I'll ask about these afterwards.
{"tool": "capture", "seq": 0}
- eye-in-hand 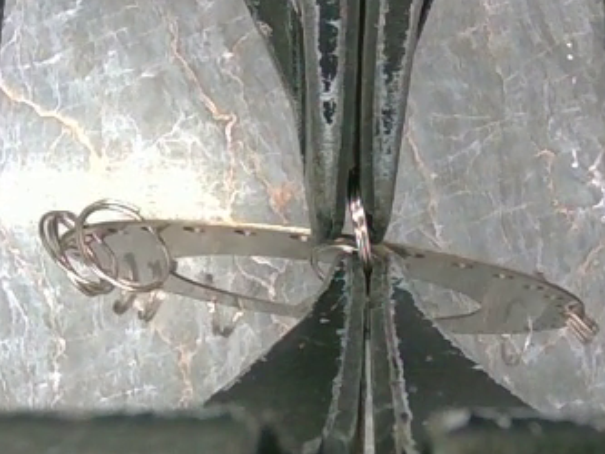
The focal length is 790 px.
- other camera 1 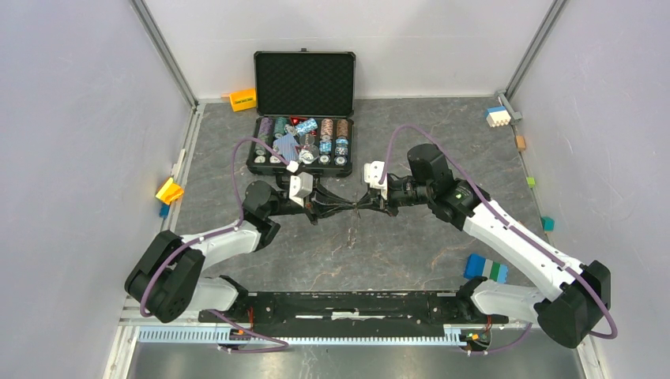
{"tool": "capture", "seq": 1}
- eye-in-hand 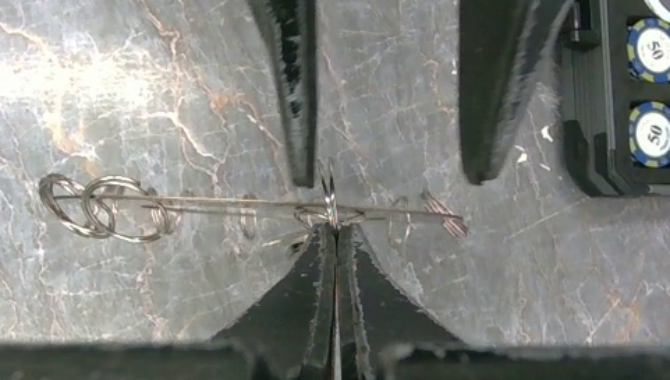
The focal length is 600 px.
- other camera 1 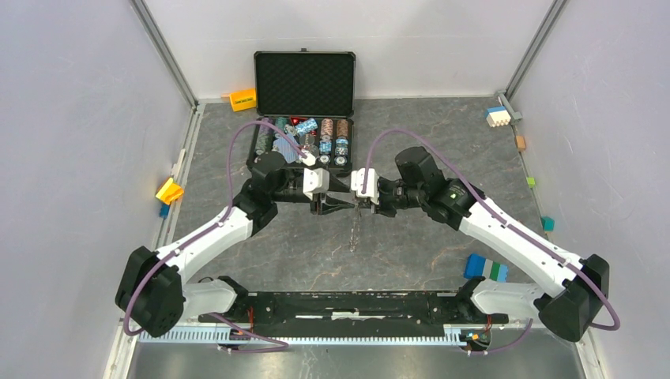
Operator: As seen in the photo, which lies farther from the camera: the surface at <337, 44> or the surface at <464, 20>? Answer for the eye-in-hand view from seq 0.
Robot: The surface at <464, 20>.
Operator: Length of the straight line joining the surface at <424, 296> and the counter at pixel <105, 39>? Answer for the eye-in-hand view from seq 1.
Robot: 241 millimetres.
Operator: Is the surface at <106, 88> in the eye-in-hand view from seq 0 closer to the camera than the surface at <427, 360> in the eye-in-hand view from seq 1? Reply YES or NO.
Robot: NO.
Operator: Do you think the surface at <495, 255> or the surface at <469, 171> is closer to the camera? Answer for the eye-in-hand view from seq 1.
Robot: The surface at <469, 171>.
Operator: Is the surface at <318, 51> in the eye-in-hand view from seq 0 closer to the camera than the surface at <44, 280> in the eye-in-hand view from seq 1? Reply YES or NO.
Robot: YES.
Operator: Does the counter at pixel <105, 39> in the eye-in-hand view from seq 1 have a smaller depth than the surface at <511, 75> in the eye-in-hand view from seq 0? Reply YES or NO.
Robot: YES.
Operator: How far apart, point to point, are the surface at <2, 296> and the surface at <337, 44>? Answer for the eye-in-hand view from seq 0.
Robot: 280 millimetres.
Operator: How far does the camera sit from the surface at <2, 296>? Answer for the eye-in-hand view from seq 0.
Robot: 364 millimetres.
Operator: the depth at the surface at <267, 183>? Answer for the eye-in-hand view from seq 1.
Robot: 355 millimetres.
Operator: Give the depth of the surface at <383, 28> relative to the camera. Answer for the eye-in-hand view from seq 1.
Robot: 379 millimetres.
